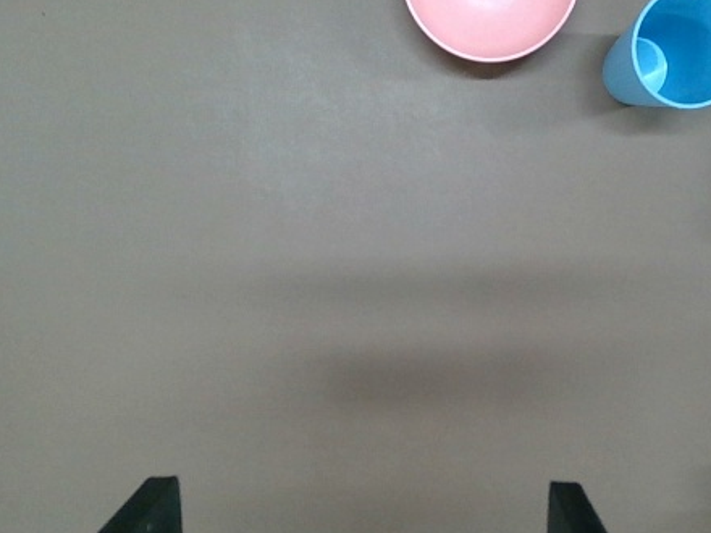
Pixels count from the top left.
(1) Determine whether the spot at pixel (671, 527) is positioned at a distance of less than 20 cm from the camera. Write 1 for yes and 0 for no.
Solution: 0
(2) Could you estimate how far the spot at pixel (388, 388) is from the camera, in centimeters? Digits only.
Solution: 56.3
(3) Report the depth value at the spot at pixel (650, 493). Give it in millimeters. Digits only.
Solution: 562
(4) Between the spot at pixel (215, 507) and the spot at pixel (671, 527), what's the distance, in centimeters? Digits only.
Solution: 43.0
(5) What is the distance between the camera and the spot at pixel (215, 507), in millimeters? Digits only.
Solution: 591
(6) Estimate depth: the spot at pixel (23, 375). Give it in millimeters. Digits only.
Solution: 583
